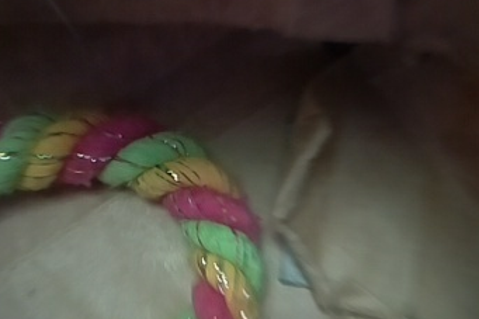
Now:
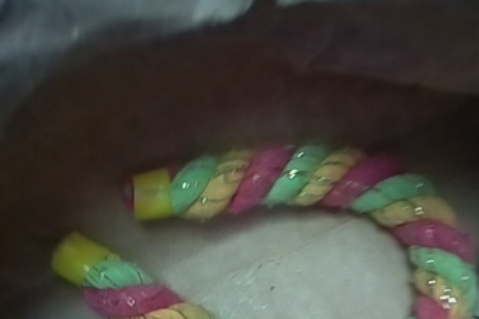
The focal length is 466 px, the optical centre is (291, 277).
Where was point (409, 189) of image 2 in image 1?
[162, 152]
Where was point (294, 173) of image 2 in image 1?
[4, 156]
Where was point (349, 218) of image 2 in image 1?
[111, 193]
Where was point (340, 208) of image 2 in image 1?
[86, 186]
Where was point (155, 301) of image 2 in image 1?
out of view
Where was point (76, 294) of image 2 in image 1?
out of view
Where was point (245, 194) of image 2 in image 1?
out of view
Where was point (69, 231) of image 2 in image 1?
out of view
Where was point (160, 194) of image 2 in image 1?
out of view
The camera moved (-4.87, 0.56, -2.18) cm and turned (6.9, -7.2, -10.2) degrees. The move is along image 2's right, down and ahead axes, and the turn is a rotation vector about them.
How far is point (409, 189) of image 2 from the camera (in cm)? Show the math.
Match in image 1: (162, 152)
Lens distortion: small
With the camera's turn undone = (162, 152) rotated by (-6.9, 7.2, 10.2) degrees = (243, 198)
Shift in x = 243 - 409 = -166 px
Pixels from centre = 243 - 291 = -48 px
Depth = (focal length * move right - pixels from centre * move ahead) / shift = (466 * (-4.87) - (-48) * (-2.18)) / (-166) = (-2269.42 - 104.64) / (-166) = -2374.06 / (-166) = 14.3 cm
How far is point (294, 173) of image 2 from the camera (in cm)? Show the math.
Match in image 1: (4, 156)
Lens distortion: too large to triangulate
Depth by eye ≈ 13.7 cm
